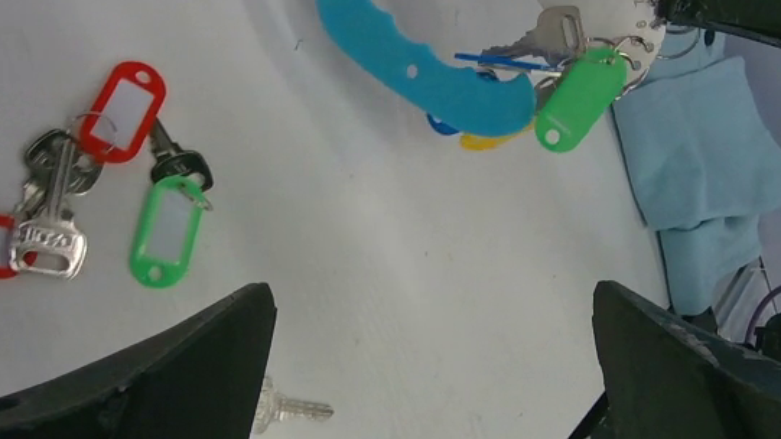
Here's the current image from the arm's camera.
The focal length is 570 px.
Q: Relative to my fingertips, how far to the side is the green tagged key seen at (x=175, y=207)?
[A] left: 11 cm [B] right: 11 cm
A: A
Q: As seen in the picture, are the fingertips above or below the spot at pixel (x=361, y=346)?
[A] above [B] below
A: A
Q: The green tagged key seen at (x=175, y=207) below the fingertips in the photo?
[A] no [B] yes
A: A
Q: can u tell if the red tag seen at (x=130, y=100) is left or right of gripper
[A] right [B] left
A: B
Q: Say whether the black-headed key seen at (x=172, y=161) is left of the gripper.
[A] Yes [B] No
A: A
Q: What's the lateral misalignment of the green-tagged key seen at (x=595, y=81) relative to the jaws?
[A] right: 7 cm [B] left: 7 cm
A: A
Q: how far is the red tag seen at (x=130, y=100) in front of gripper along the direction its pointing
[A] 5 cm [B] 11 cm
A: B
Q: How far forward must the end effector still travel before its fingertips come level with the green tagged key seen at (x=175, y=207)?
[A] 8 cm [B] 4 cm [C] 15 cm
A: A
